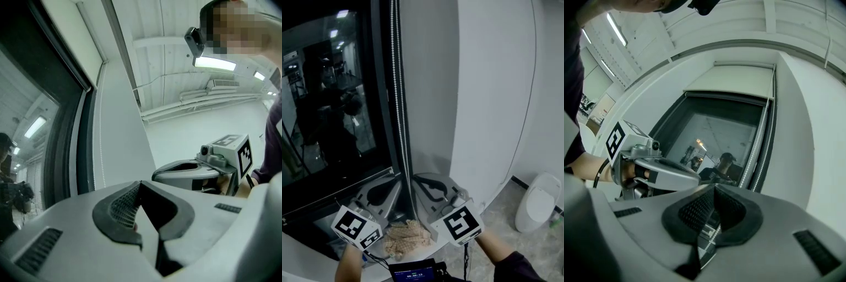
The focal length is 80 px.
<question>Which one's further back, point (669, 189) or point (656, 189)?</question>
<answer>point (656, 189)</answer>
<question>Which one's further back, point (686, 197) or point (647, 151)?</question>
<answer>point (647, 151)</answer>
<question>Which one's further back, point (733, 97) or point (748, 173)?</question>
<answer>point (733, 97)</answer>
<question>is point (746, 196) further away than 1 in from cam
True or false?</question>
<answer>true</answer>
